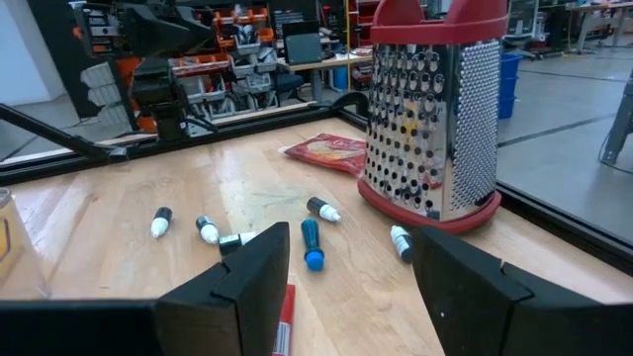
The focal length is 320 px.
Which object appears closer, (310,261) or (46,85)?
(310,261)

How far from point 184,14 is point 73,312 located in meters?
0.483

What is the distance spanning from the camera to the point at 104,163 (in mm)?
608

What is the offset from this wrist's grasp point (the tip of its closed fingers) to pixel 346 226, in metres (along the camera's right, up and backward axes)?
(0.022, -0.037, -0.258)

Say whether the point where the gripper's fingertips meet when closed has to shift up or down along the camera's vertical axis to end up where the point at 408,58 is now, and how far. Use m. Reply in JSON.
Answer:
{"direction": "up", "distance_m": 0.128}

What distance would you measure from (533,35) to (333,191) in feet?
19.077

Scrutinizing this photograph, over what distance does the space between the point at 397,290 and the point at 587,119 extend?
11.730 feet

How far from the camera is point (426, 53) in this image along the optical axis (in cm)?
27.4

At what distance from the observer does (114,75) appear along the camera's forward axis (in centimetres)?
222.8

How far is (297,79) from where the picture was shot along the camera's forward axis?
287.9 cm

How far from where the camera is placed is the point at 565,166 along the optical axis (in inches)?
83.45

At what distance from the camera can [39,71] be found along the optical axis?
3.961 m

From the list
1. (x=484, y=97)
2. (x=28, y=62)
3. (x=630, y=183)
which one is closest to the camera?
(x=484, y=97)

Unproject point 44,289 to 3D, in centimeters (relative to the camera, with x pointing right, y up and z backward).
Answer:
(-26.7, -10.7, -30.7)

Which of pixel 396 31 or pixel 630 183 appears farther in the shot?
pixel 630 183

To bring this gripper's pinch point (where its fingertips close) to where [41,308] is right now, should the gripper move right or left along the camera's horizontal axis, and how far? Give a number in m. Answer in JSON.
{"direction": "left", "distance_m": 0.041}

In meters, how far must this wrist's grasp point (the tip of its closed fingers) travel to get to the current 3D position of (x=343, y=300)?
0.186

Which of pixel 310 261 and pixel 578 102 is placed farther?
pixel 578 102

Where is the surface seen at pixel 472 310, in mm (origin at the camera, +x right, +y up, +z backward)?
(34, -29, -70)

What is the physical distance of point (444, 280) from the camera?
8.2cm

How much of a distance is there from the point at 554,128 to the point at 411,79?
3.170m

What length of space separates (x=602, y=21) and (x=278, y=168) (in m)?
6.383

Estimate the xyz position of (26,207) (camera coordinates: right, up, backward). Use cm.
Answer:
(-44.6, -4.3, -48.3)

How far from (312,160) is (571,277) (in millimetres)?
358

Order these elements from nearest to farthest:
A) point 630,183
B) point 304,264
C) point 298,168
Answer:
1. point 304,264
2. point 298,168
3. point 630,183

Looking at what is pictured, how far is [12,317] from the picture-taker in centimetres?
3.5

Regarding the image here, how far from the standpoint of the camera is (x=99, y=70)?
224.7cm
